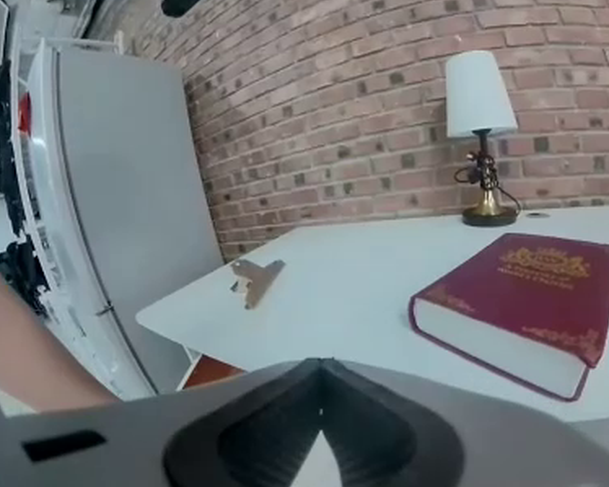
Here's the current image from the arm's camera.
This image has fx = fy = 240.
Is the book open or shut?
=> Shut
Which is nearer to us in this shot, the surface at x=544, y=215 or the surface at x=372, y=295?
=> It's the surface at x=372, y=295.
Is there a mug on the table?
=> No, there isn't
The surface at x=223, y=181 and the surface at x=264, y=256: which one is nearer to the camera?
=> The surface at x=264, y=256 is nearer the lens.
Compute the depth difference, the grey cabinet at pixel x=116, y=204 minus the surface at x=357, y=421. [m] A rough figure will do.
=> by 0.59 m
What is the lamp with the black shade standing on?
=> The lamp's shade is white, not black, and it stands on the white table.
